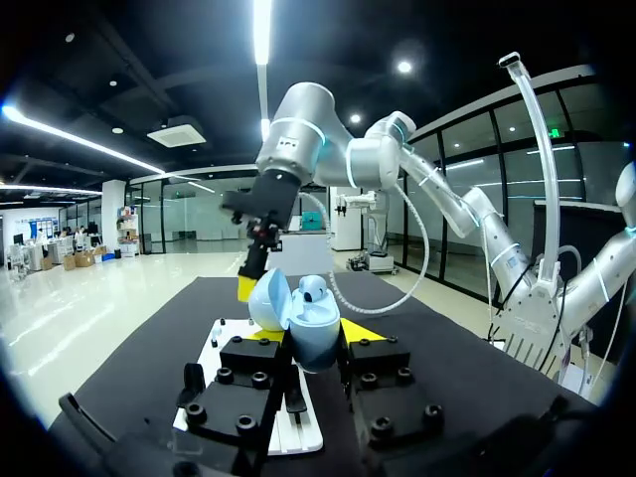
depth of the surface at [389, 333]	0.36 m.
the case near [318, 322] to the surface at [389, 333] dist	0.32 m.
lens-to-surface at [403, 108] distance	2.61 m.
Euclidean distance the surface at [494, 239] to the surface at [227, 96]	3.32 m.
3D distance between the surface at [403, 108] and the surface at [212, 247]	5.00 m.
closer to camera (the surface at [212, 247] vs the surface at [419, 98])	The surface at [419, 98].
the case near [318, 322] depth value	0.10 m.
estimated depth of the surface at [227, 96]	2.25 m.
